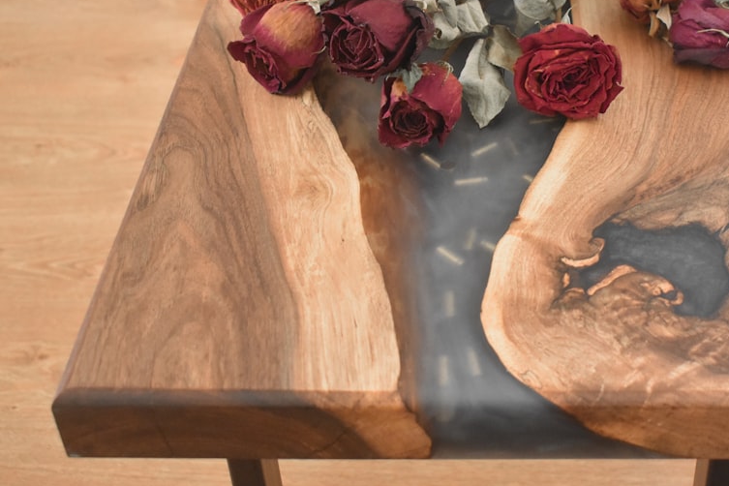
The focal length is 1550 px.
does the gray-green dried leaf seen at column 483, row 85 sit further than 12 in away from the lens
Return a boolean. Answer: True
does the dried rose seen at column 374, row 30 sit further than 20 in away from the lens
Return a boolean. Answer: True
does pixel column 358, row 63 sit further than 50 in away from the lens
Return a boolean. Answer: False
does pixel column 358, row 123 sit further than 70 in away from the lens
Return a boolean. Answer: False
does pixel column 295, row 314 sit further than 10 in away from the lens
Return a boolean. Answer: True
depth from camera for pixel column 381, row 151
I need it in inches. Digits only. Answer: 26.1
